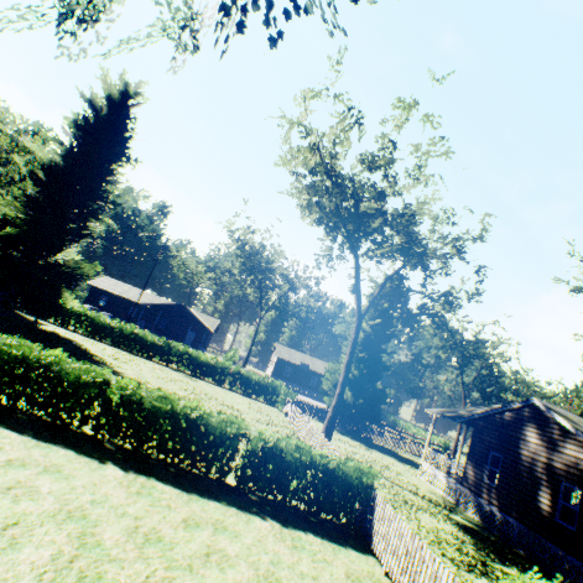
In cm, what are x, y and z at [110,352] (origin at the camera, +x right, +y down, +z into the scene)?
(-1390, 459, 3147)

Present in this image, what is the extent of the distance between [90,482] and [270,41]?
395 inches

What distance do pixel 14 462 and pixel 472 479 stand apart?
22.2m

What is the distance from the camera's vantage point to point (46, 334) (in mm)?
27880

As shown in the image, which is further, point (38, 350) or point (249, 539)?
point (38, 350)

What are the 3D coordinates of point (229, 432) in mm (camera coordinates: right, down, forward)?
(-1839, 4209, 12274)

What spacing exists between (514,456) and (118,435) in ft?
61.6

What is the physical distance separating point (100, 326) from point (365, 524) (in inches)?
1221

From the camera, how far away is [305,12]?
6.75 meters

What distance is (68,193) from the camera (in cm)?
2914

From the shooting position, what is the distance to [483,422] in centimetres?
2339

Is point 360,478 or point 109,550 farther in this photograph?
point 360,478

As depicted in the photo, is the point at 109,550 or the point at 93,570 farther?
the point at 109,550

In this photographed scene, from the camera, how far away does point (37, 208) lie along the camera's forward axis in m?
28.1

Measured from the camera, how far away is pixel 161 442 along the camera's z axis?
1204cm

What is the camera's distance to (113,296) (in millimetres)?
65527

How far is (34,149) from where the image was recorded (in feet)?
90.3

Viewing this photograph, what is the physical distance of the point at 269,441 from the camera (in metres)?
12.5

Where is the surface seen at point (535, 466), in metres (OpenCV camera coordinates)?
(11.49, 8.15, 18.72)

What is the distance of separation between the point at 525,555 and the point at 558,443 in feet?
16.5

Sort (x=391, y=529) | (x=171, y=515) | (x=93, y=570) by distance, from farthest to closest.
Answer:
1. (x=391, y=529)
2. (x=171, y=515)
3. (x=93, y=570)

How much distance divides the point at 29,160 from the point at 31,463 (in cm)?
5452

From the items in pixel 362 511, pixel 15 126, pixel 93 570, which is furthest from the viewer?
pixel 15 126
